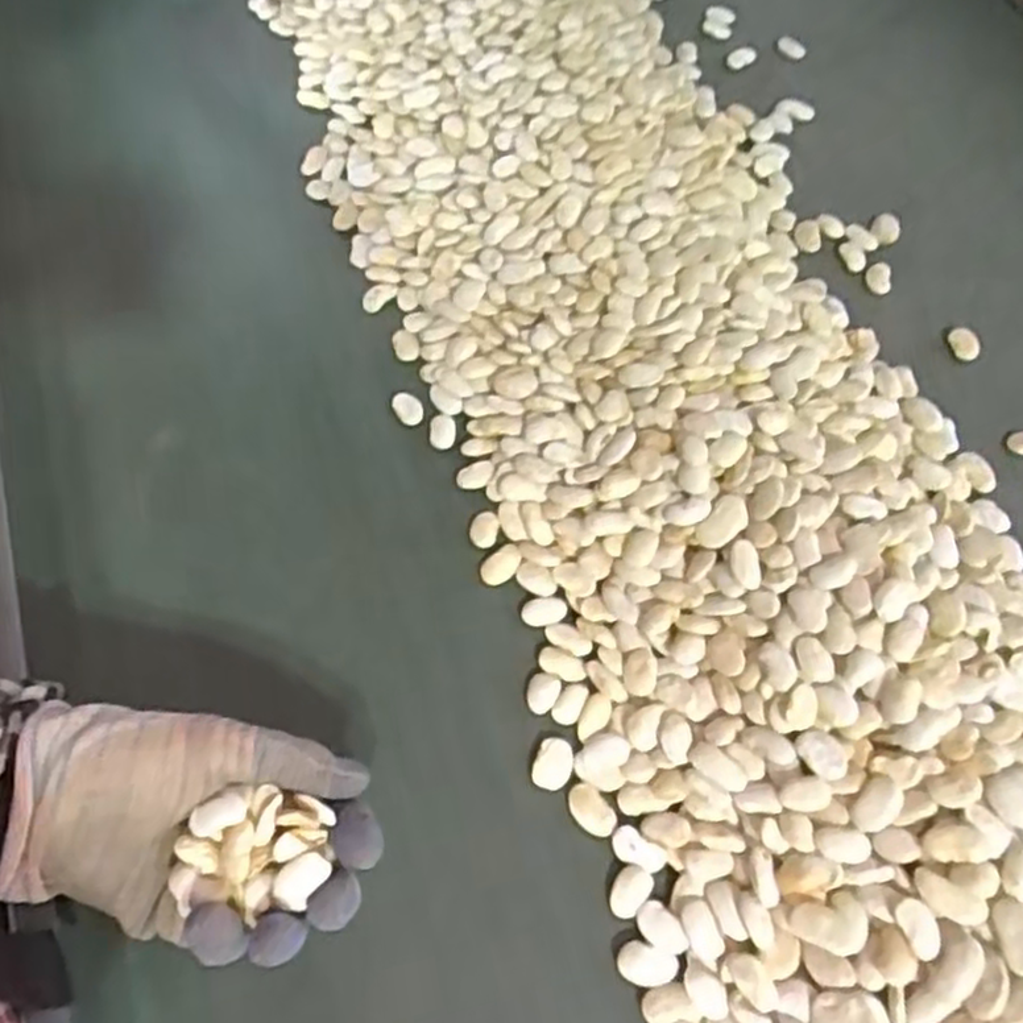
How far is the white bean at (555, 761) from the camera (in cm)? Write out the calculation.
Opposite edges: (552, 736), (552, 792)
Real span ≈ 2.7 cm
Span in pixels = 792 - 736 = 56 px
Focal length ≈ 910 px
Depth = focal length * real span / span in pixels = 910 * 2.7 / 56 = 43.9 cm
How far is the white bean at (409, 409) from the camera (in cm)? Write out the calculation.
Opposite edges: (408, 392), (408, 426)
Real span ≈ 2.0 cm
Span in pixels = 426 - 392 = 34 px
Depth = focal length * real span / span in pixels = 910 * 2.0 / 34 = 53.5 cm
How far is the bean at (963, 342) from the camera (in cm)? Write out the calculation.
Opposite edges: (963, 326), (964, 363)
Real span ≈ 2.2 cm
Span in pixels = sqrt((964 - 963)^2 + (363 - 326)^2) = 37 px
Depth = focal length * real span / span in pixels = 910 * 2.2 / 37 = 54.1 cm
